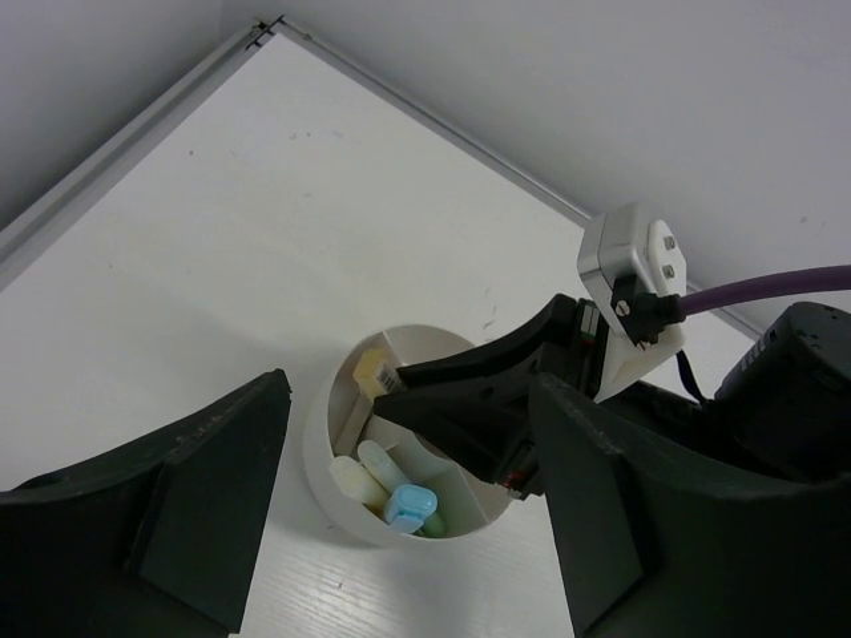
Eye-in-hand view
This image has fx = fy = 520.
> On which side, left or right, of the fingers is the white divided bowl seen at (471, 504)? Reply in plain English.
In this image, the white divided bowl seen at (471, 504) sits on the gripper's right.
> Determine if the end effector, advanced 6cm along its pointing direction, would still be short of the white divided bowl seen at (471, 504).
No.
